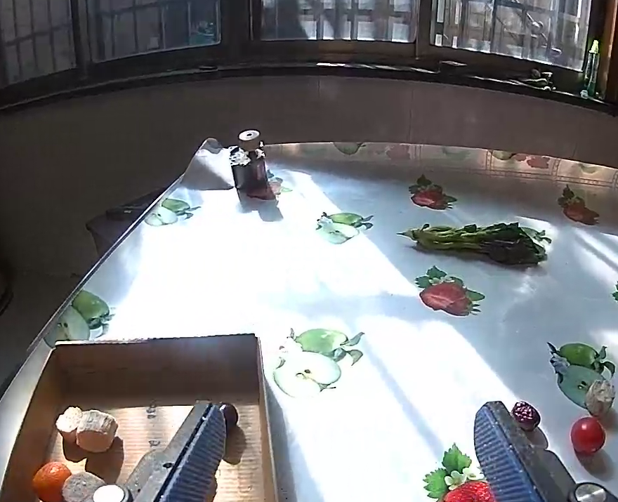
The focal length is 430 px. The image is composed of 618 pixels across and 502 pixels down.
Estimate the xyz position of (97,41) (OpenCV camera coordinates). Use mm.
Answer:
(-865, -861, 1454)

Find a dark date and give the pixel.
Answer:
(525, 414)

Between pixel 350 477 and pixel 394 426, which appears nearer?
pixel 350 477

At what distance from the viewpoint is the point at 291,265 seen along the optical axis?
0.522 metres

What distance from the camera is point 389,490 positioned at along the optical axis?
270 millimetres

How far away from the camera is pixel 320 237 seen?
0.576 metres

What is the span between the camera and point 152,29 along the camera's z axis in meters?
1.462

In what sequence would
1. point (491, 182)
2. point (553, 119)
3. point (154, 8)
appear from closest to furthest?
1. point (491, 182)
2. point (553, 119)
3. point (154, 8)

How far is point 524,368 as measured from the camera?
14.18 inches

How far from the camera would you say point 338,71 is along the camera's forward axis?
124.7 centimetres

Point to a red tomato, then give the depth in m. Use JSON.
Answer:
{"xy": [588, 435], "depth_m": 0.267}

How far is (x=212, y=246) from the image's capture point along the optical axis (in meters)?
0.567

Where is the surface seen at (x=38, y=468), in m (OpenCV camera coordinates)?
(-0.230, 0.170, 0.272)

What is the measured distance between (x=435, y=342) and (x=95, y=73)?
1624 millimetres

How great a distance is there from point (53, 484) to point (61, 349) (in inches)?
5.50

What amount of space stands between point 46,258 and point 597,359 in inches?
82.58

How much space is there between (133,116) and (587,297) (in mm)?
1460

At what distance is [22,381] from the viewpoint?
33.2 centimetres

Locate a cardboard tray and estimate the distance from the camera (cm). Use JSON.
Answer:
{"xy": [156, 353], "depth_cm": 35.9}

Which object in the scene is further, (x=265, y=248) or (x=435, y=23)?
(x=435, y=23)
